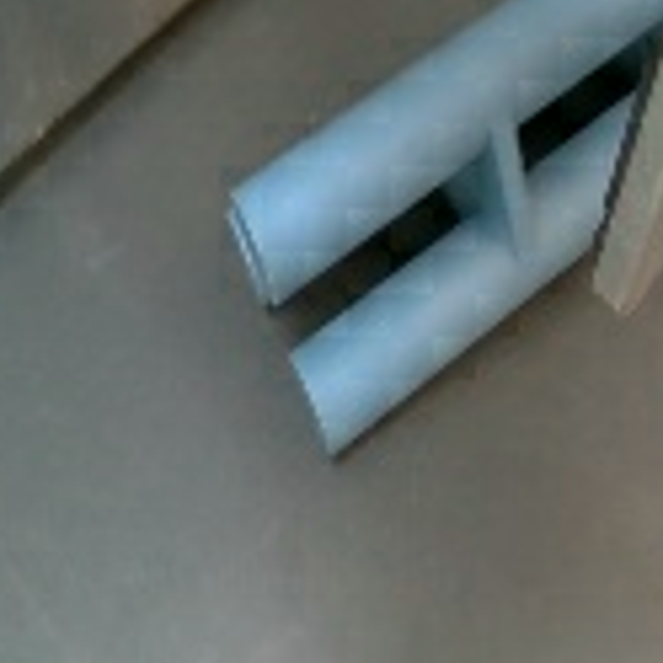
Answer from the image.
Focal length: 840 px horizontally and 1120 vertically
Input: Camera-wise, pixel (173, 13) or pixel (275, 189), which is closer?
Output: Pixel (275, 189).
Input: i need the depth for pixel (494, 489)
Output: 18.3 cm.
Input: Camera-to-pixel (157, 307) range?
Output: 20.3 cm.
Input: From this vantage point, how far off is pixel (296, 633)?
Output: 17.5 cm.
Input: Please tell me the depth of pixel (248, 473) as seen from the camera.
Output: 18.8 cm.
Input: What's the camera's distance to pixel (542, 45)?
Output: 16.4 cm.
